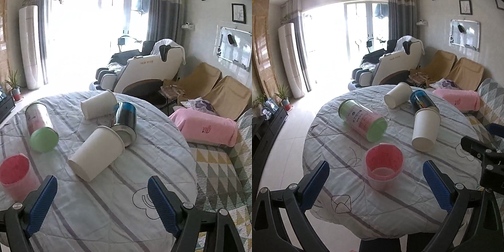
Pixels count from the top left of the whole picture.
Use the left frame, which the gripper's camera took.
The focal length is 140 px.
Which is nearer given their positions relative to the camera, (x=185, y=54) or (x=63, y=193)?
(x=63, y=193)

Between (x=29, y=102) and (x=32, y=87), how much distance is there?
584 mm

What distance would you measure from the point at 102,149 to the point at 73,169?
67mm

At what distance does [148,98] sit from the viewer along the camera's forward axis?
1.995 meters

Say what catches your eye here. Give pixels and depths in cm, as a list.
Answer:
- blue tin (125, 119): 30.5 cm

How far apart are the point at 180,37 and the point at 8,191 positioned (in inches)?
119.94

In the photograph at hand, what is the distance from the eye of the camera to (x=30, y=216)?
0.051m

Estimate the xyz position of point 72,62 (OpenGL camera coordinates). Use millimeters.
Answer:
(-1122, 1464, -2745)

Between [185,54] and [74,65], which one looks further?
[74,65]

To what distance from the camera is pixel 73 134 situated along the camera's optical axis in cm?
32.7

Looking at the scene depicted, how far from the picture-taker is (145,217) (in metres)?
0.190

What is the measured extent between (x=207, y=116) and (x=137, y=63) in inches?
42.87

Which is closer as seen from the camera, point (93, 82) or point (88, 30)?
point (93, 82)

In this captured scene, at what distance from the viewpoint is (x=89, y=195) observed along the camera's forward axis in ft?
0.684

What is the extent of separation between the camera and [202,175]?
708mm

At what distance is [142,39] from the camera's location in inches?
92.53

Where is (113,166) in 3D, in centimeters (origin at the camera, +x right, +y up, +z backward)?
(-2.3, -8.0, -27.0)

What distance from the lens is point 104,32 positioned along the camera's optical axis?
2362 millimetres
